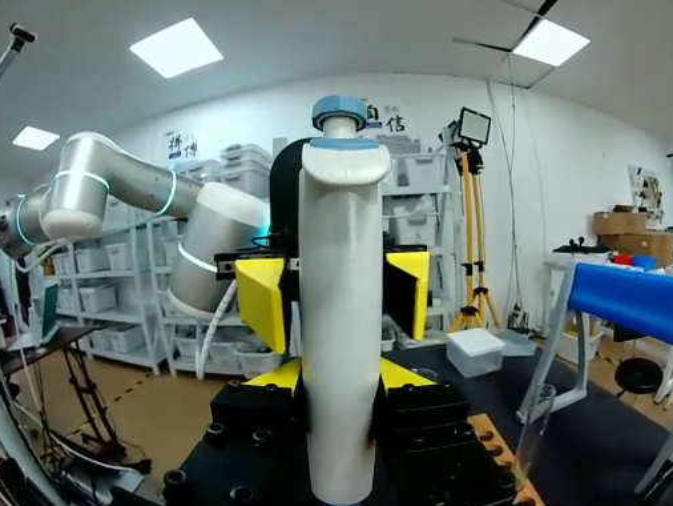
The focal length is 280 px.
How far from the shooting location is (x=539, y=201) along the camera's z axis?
2.27 meters

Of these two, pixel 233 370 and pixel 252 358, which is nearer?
pixel 252 358

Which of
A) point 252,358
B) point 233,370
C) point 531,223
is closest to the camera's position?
point 252,358

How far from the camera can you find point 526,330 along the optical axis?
2.21m

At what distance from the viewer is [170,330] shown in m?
2.17

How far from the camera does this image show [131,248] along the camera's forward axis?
6.616 ft

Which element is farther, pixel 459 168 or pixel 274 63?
pixel 274 63

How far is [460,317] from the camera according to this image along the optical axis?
1682 mm

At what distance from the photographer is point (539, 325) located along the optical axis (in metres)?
2.34

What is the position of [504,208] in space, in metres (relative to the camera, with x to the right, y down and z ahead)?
(1.582, -0.428, 2.284)

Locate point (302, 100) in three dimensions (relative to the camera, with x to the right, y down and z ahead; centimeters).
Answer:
(-32.2, -142.4, 233.9)

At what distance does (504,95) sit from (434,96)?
0.86 metres

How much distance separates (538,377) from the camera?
13.03 inches

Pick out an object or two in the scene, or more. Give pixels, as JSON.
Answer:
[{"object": "pipette", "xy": [339, 253]}, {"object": "clear test tube", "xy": [534, 433]}]

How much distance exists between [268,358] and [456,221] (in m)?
1.58

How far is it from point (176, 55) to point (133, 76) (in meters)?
0.53

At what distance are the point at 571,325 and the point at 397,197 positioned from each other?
1787 mm

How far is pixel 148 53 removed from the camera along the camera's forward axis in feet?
4.48
